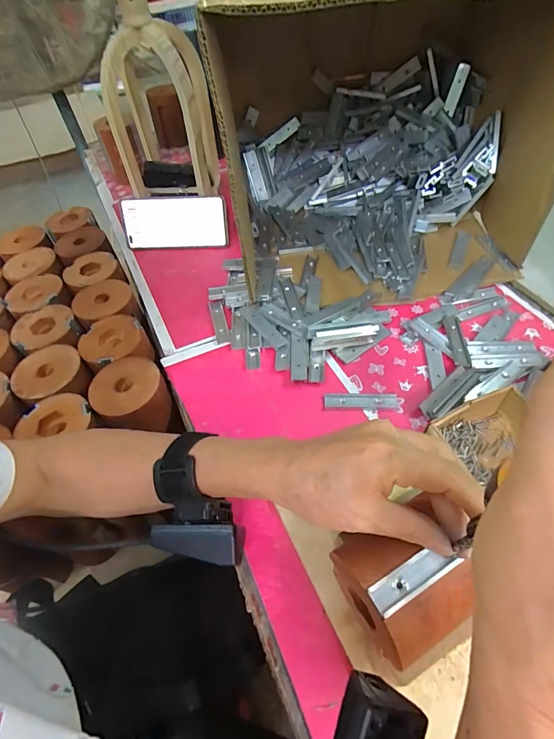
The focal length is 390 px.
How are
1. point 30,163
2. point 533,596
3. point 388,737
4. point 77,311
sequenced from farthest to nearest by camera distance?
point 30,163, point 77,311, point 388,737, point 533,596

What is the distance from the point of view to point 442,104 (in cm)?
60.8

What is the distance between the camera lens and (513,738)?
11.3 centimetres

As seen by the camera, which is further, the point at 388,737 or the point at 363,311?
the point at 363,311

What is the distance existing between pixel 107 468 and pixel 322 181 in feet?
1.86

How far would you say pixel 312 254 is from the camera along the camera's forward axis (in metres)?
0.59

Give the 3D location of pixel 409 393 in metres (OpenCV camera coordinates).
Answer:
(0.149, 0.027, 0.432)

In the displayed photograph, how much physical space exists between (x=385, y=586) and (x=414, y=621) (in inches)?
0.95

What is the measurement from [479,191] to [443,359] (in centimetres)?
28.9

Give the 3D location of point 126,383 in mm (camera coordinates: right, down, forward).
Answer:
(-167, 15, 428)

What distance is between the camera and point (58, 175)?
2190 millimetres

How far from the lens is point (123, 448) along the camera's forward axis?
30.7 cm

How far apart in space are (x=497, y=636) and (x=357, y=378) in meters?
0.34

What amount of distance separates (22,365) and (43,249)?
0.815 feet

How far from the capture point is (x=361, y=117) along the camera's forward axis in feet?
2.07

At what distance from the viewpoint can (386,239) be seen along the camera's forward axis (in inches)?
22.50

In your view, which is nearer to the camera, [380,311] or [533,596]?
[533,596]

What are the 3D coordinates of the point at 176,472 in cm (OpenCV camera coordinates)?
(-7.4, 7.6, 28.3)

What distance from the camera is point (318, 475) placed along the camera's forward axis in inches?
9.36

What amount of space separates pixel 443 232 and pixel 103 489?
574mm

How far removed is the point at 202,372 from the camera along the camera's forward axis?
1.539 feet

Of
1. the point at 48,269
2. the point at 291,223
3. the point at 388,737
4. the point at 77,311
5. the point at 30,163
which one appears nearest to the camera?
the point at 388,737

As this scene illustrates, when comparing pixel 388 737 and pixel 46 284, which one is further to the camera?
pixel 46 284
